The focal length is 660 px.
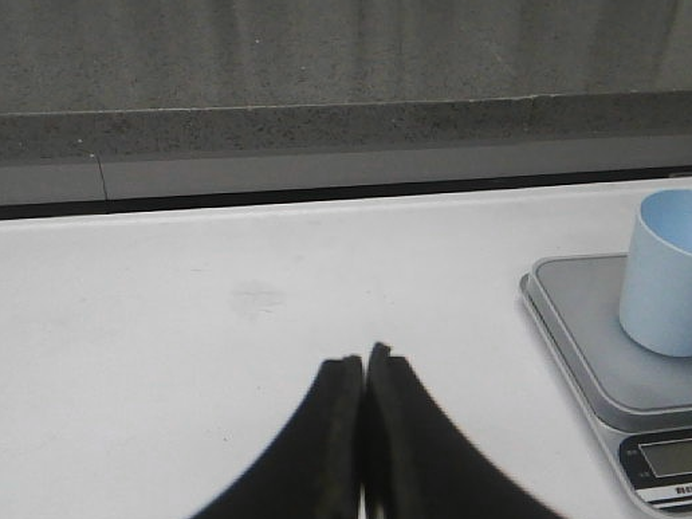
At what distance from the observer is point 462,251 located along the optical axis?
21.37 inches

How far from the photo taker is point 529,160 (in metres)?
0.629

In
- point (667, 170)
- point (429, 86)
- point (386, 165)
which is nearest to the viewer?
point (429, 86)

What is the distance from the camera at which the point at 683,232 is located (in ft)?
1.344

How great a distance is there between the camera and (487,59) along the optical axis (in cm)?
62.2

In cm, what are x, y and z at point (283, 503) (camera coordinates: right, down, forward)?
(-0.7, 2.6, 7.2)

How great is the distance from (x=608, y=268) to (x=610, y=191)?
7.04 inches

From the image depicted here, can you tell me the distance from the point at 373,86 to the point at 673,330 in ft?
1.038

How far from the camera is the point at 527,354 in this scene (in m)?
0.450

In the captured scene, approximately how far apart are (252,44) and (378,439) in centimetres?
60.6

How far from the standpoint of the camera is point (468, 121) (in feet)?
1.894

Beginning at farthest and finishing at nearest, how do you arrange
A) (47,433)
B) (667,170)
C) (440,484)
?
1. (667,170)
2. (47,433)
3. (440,484)

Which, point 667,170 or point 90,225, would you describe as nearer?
point 90,225

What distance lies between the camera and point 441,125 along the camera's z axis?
57.5cm

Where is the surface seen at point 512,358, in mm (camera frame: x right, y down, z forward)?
(114, 68, 447)

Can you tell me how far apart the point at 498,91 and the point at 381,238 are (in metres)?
0.163

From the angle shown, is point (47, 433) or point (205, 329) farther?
point (205, 329)

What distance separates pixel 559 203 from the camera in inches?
23.75

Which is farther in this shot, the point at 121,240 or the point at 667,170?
the point at 667,170

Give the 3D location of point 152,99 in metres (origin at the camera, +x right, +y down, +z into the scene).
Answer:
(-0.158, -0.130, 0.542)

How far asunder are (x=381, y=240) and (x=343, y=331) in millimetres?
115

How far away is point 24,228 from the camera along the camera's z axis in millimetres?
560

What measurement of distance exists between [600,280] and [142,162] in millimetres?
380
